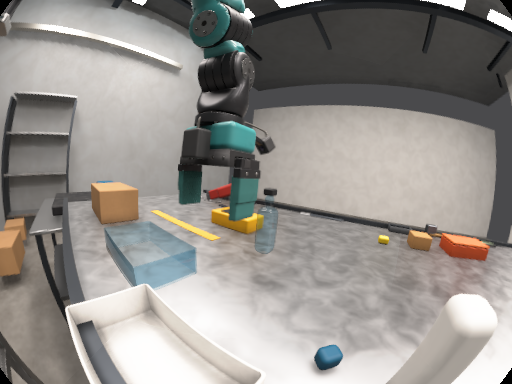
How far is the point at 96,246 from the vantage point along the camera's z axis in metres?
0.351

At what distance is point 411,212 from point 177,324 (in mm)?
6425

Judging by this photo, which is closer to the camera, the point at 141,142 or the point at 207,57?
the point at 207,57

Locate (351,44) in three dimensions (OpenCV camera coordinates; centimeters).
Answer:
(236.8, -365.8, 319.1)

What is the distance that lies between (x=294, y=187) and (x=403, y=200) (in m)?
3.766

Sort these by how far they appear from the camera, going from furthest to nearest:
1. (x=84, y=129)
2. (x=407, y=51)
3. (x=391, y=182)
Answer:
(x=391, y=182)
(x=407, y=51)
(x=84, y=129)

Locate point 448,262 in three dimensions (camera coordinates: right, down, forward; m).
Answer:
(0.665, 0.244, 0.365)

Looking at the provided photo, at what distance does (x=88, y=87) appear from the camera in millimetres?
1897

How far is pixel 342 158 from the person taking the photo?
552.3cm

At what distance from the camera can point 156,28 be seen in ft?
8.268

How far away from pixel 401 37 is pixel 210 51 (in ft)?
16.664

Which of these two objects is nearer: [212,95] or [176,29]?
[212,95]

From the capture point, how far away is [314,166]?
605.9cm

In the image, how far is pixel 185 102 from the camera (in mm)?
3746

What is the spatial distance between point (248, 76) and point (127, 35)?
167.06 inches

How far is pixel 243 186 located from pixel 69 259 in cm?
39.1

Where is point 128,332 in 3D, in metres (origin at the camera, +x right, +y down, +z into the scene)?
(-0.169, 0.186, 0.157)

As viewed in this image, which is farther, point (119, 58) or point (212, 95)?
point (119, 58)

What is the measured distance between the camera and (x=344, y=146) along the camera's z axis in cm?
545.6

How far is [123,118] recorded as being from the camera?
2.648 metres

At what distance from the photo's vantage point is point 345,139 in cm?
541.8

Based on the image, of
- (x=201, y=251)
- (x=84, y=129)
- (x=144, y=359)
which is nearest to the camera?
(x=144, y=359)

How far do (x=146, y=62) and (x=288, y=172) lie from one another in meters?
5.503
